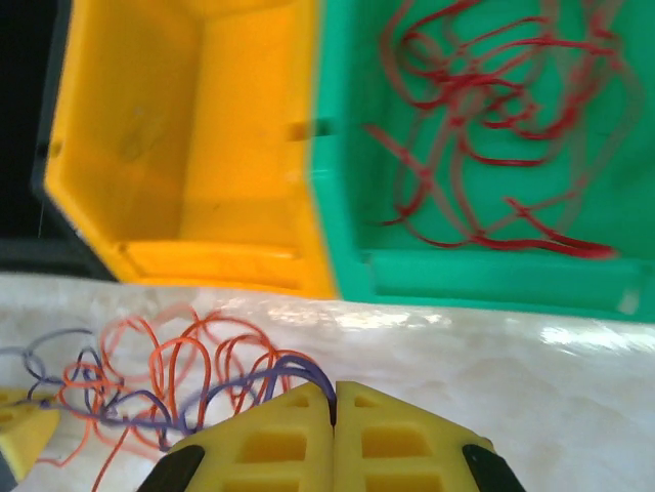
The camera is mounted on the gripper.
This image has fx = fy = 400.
What's the depth to pixel x=269, y=429? A rough figure will do. 71 mm
What's the depth to pixel x=159, y=135? A rough figure will do. 221 mm
What's the depth to the green bin at x=348, y=204? A rough figure will do. 138 mm
What's the depth to pixel x=27, y=401? A rough figure will do. 233 mm
What's the depth to pixel x=108, y=448? A rough figure will do. 240 mm
What's the depth to pixel x=528, y=406? A rough figure will do. 172 mm
is pixel x=357, y=431 closer than 100 mm to the camera
(Y/N) Y
Estimate the camera's range to pixel x=451, y=462. A rough figure will do. 59 mm
